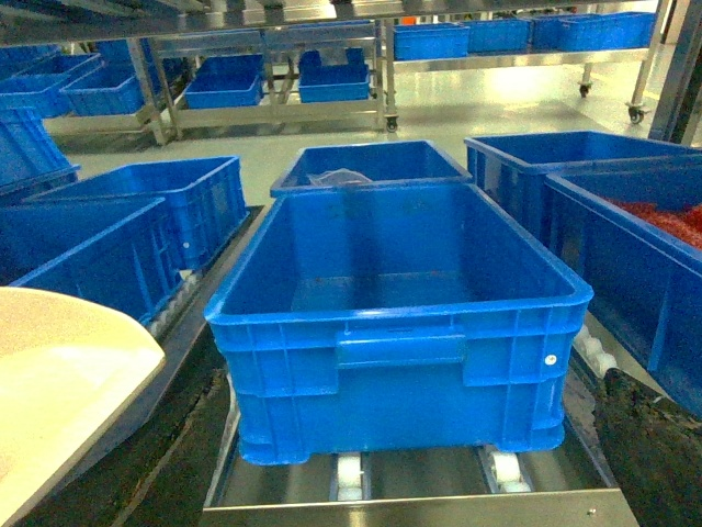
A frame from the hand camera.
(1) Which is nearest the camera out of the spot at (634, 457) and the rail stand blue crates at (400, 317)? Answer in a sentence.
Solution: Weighing the spot at (634, 457) against the rail stand blue crates at (400, 317) for camera distance, the nearer is the spot at (634, 457).
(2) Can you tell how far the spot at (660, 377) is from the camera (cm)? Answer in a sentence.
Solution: The estimated depth of the spot at (660, 377) from the camera is 49.0 cm.
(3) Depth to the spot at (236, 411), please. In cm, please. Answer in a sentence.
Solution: The spot at (236, 411) appears at a camera distance of 50.5 cm.
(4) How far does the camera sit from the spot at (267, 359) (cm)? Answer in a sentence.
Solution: From where the picture was taken, the spot at (267, 359) is about 36.3 cm away.
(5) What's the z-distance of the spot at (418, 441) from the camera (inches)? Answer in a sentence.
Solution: The spot at (418, 441) sits 16.2 in from the camera.
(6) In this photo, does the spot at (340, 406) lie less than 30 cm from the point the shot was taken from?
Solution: No.
